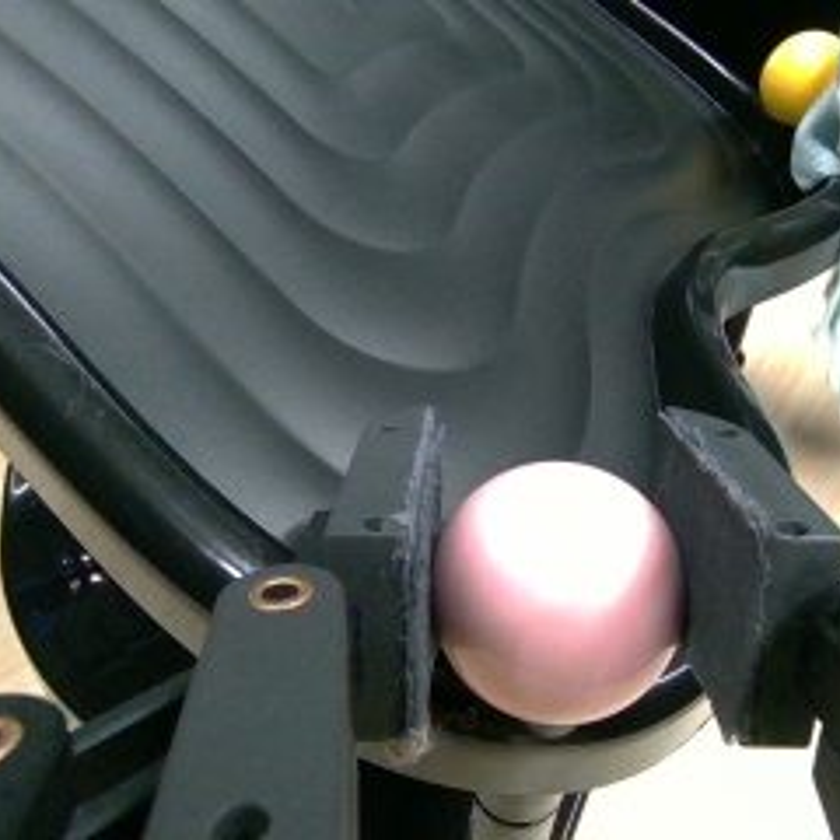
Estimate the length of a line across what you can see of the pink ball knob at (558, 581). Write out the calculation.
Physical size ≈ 2.9 cm
Opposite edges: (558, 463), (558, 726)
Size in the image = 726 - 463 = 263 px
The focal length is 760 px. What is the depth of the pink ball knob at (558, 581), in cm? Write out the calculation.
Distance = focal length * physical size / size in the image = 760 * 2.9 / 263 = 8.4 cm
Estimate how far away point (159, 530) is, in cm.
8.8
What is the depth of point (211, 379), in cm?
11.2
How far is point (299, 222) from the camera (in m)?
0.15
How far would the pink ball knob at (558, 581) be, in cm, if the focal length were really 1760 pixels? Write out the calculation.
Distance = focal length * physical size / size in the image = 1760 * 2.9 / 263 = 19.4 cm
